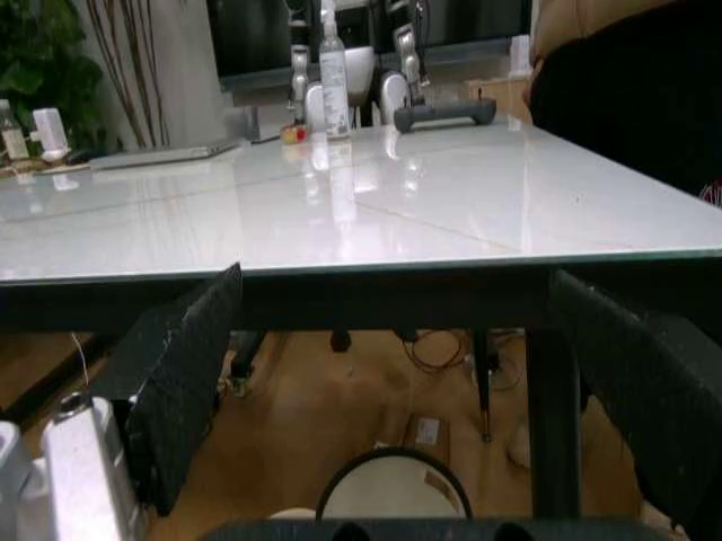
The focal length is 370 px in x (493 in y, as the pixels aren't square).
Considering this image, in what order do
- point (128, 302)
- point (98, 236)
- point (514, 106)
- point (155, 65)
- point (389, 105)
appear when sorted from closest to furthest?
1. point (128, 302)
2. point (98, 236)
3. point (389, 105)
4. point (514, 106)
5. point (155, 65)

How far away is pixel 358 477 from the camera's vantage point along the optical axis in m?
0.62

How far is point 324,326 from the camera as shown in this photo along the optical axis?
0.924ft

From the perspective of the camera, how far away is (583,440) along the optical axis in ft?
3.86

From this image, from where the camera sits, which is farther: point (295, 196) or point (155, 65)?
point (155, 65)

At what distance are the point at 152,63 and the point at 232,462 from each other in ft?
7.64

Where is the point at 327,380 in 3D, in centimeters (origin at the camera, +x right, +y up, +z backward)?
(-13.0, -34.6, -158.3)

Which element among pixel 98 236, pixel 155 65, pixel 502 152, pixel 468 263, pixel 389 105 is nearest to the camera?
pixel 468 263

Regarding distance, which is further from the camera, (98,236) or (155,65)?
(155,65)

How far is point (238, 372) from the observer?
1.46m

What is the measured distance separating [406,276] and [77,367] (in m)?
2.01

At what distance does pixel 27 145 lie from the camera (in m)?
1.75

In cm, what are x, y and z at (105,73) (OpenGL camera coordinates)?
(-185.9, 110.5, -267.0)

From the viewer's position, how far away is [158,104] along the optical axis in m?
2.66

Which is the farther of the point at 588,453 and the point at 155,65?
the point at 155,65

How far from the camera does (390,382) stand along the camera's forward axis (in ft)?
5.00

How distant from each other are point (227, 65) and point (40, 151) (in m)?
1.14

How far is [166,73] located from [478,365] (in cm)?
275.5

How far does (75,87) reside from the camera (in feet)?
8.06

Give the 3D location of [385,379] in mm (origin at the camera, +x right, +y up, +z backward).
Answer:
(116, -334, -1548)

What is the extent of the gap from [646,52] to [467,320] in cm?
58.3

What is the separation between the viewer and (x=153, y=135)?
8.748 ft

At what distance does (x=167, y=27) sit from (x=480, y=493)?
116.16 inches
